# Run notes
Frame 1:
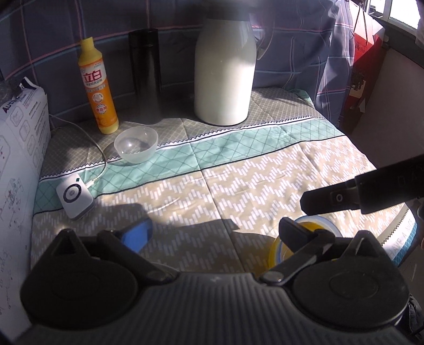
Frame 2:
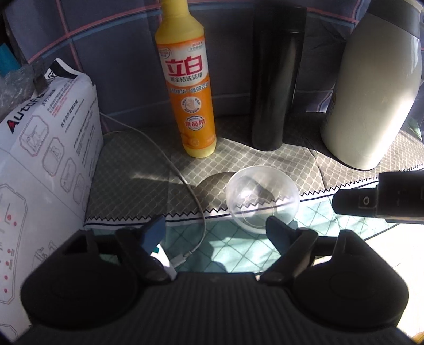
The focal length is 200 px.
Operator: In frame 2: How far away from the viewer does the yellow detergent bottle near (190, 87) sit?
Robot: 21.7 centimetres
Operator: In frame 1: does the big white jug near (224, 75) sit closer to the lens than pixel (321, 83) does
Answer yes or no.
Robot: yes
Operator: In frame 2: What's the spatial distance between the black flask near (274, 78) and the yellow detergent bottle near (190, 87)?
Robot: 10.7 centimetres
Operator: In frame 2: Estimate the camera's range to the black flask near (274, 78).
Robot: 22.5 centimetres
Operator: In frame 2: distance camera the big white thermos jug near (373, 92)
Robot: 18.8 centimetres
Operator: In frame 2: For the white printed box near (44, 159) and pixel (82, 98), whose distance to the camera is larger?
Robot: pixel (82, 98)
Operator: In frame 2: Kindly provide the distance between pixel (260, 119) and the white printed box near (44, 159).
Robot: 29.3 centimetres
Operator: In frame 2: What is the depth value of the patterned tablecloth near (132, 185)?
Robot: 29.5 centimetres
